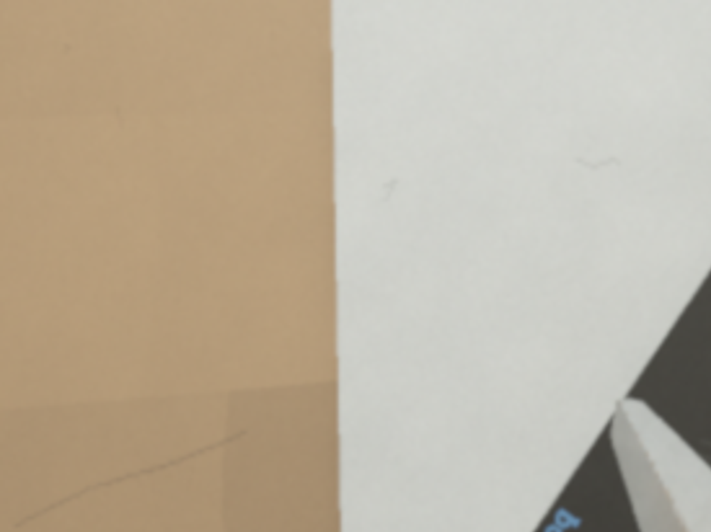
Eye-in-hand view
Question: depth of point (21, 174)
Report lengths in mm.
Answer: About 163 millimetres

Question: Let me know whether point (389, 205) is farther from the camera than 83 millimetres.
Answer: Yes

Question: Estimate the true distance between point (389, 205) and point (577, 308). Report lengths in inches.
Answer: About 1.5 inches

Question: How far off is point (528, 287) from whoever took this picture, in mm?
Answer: About 152 millimetres

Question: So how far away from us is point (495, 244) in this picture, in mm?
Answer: About 154 millimetres

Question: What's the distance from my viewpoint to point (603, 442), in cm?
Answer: About 14.7 centimetres

